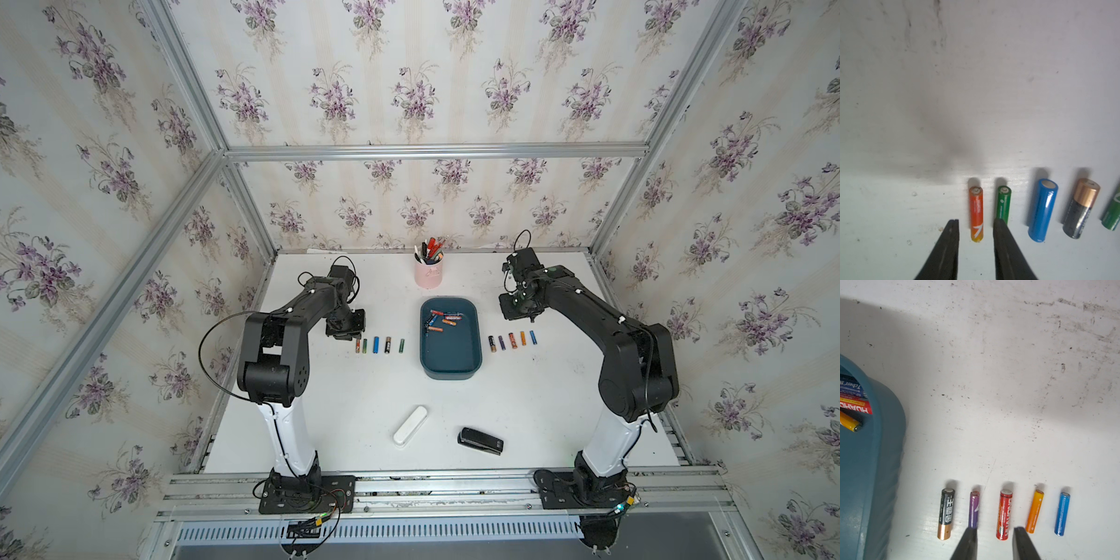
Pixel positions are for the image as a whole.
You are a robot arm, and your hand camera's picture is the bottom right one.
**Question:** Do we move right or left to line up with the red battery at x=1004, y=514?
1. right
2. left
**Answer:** 1. right

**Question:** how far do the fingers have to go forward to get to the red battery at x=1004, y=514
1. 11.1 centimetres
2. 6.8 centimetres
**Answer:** 2. 6.8 centimetres

